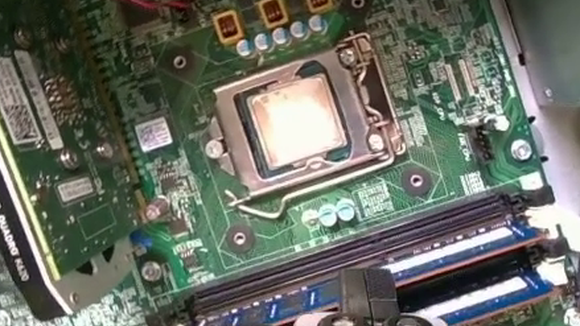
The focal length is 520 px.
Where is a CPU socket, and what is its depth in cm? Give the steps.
Position in the image: (304, 126)
Edge pixels: (218, 162), (388, 97)
Size in pixels = sqrt((388 - 218)**2 + (162 - 97)**2) = 182 px
Actual size ~ 7.3 cm
Distance = focal length * actual size / size in pixels = 520 * 7.3 / 182 = 20.9 cm
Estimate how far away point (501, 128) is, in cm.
20.0
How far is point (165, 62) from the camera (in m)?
0.21
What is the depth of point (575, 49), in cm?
17.1
